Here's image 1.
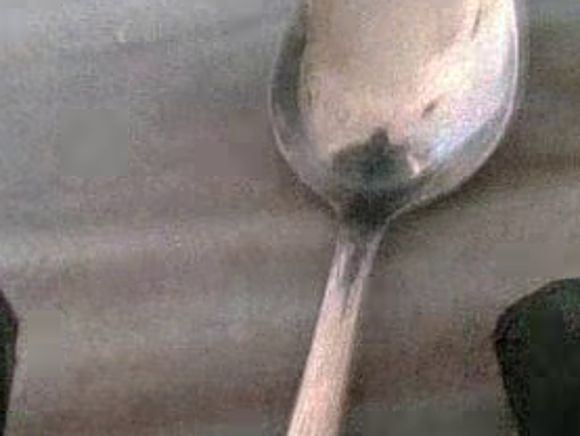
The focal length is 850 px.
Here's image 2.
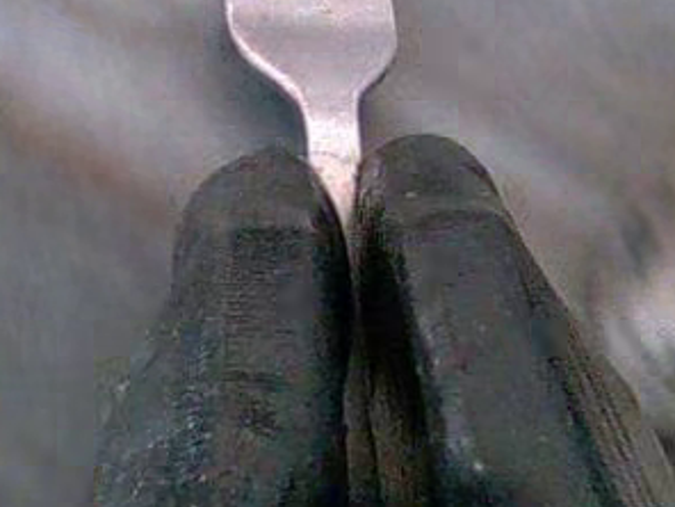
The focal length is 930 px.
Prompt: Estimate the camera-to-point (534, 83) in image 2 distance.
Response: 134 mm.

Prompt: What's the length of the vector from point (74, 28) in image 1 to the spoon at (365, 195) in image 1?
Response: 90 mm.

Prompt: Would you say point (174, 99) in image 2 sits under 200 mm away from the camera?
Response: Yes.

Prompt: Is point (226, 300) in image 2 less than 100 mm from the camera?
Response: Yes.

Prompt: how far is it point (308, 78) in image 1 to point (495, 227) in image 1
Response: 38 mm.

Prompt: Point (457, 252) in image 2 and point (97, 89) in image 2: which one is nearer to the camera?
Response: Point (457, 252) in image 2.

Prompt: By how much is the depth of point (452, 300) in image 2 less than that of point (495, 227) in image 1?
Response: 65 mm.

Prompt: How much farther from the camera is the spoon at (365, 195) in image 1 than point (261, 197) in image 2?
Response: 48 mm.

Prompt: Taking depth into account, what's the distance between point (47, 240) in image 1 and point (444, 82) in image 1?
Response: 69 mm.

